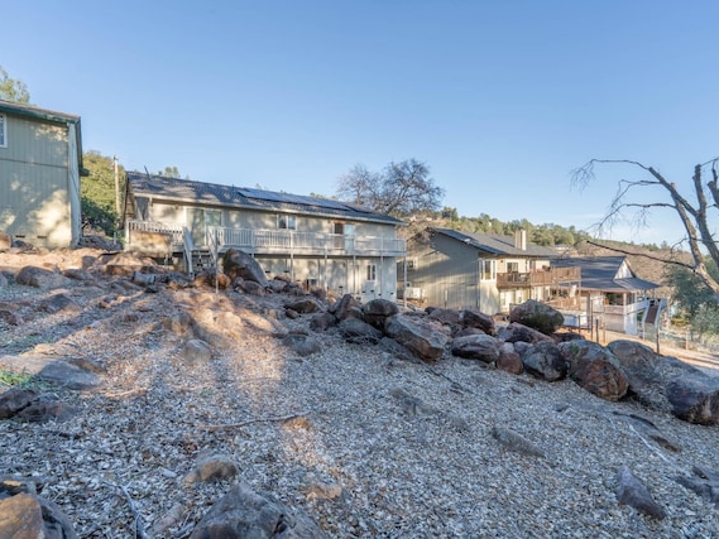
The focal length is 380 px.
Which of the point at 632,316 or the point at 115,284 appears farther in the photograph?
the point at 632,316

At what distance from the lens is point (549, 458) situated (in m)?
4.48

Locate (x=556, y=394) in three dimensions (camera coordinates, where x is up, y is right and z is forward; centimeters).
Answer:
(-227, 357, 696)

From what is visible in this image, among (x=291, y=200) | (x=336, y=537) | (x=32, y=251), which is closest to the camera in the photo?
(x=336, y=537)

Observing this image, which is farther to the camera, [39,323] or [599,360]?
[599,360]

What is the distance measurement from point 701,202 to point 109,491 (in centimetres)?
557

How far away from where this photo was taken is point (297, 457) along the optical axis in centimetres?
334

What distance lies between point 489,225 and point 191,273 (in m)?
56.1

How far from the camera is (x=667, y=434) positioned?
6000 mm

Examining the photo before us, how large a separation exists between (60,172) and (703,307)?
3687cm

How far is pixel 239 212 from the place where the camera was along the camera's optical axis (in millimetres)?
17057

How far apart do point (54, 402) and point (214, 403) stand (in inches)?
55.6

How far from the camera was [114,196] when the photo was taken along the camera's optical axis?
94.4 ft

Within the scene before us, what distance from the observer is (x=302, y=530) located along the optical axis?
7.30 feet

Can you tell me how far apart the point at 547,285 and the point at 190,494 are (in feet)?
87.3

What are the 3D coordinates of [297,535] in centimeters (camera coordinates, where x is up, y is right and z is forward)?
(-153, -36, 214)

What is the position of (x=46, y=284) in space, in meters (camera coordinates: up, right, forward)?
(-0.32, -6.75, 7.84)

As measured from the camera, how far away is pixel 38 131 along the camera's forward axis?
485 inches

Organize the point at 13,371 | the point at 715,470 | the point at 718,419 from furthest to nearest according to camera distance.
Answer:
the point at 718,419 → the point at 715,470 → the point at 13,371

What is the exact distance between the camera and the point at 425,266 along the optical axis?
91.3 ft

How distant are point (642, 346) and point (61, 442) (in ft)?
32.1

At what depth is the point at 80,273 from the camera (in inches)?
351

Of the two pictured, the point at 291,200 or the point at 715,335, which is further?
the point at 715,335
